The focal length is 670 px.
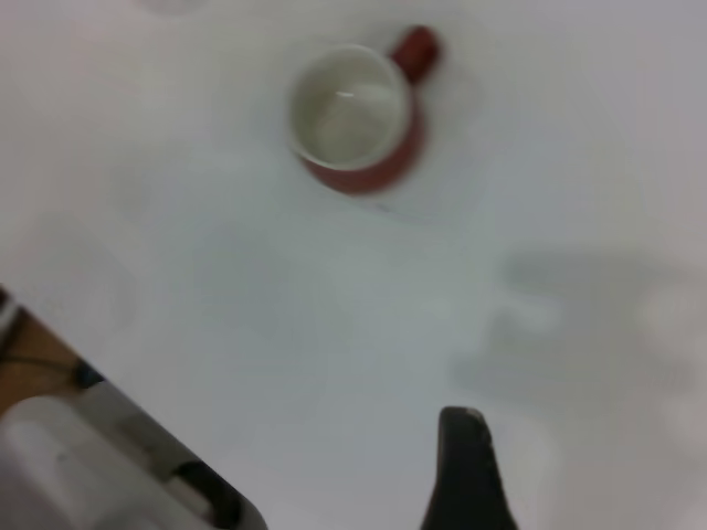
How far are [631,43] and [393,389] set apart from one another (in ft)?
0.956

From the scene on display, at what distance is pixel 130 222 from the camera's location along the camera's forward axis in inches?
21.04

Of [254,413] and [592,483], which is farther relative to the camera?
[254,413]

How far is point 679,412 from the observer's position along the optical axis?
465 mm

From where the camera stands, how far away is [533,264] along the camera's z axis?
0.478 metres

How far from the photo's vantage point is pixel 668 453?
1.536ft

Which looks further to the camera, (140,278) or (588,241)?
(140,278)

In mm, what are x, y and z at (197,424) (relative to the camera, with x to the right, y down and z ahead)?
(-118, 121, 529)

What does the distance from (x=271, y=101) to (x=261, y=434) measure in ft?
0.839

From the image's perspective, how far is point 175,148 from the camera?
0.526 metres

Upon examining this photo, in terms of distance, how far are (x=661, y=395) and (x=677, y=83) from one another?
212mm

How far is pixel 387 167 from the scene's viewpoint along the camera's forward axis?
16.87 inches

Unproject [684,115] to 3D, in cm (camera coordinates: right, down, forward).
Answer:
(22.5, -10.4, 45.4)

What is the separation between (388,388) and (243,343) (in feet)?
0.383

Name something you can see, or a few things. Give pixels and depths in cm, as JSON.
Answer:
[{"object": "red cup", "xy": [354, 116], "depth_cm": 45.5}]

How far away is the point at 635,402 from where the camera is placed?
18.52 inches

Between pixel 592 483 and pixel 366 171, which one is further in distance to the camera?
pixel 592 483

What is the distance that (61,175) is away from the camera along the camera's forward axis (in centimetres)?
54.5
